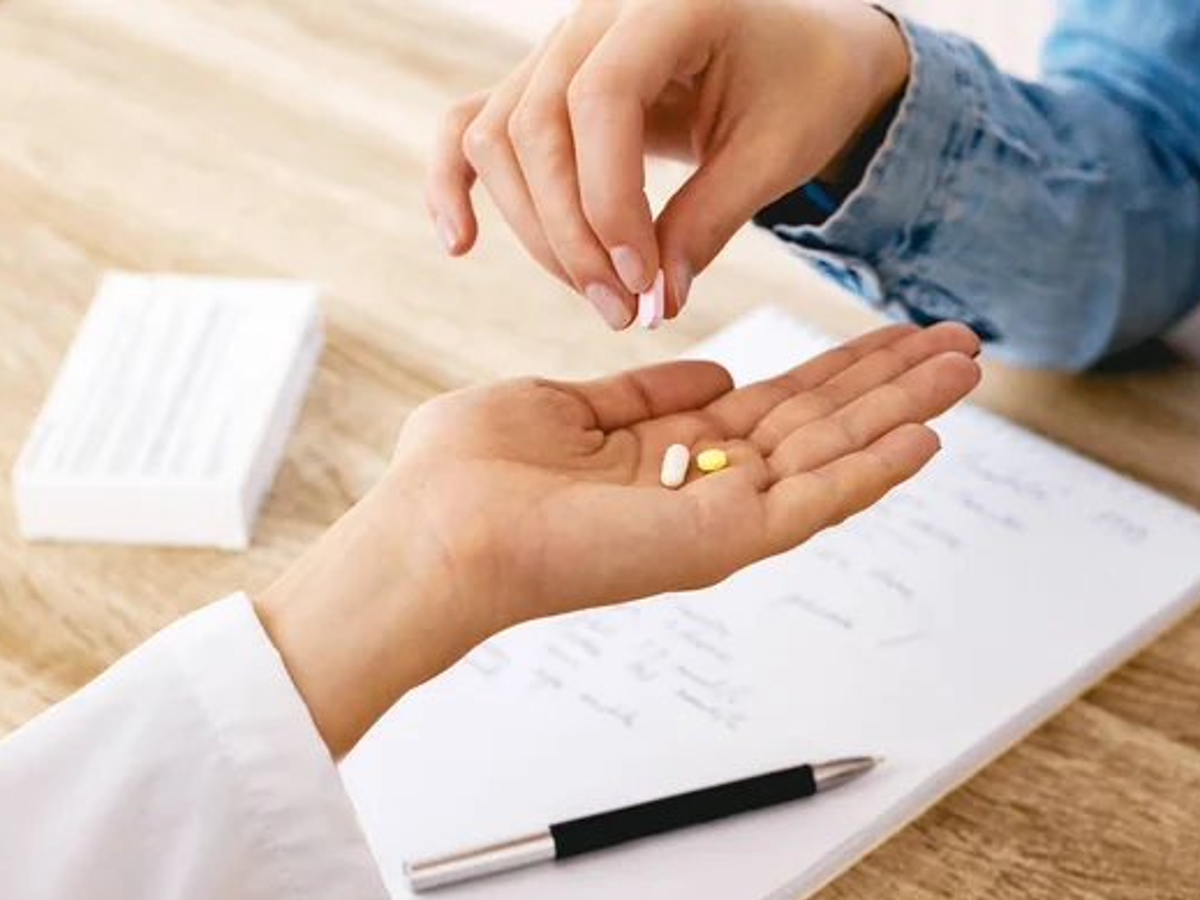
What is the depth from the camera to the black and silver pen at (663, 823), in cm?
71.6
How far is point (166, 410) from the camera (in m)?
0.922
